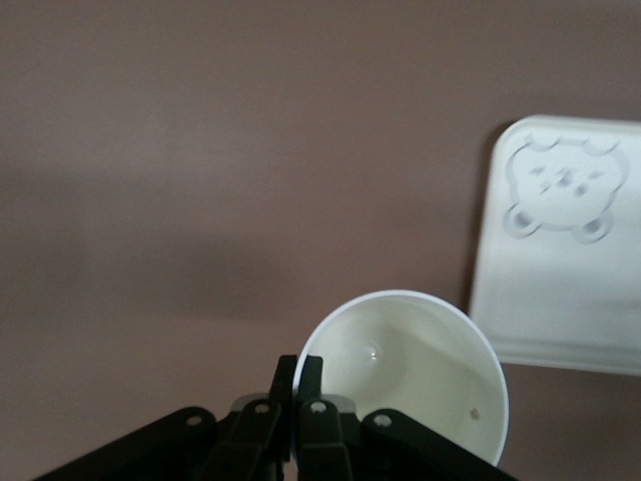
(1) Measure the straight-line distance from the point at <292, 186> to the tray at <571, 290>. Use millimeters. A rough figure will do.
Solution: 274
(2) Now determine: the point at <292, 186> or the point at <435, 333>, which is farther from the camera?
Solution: point at <292, 186>
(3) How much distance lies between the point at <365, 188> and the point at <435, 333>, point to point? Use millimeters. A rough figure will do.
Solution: 199
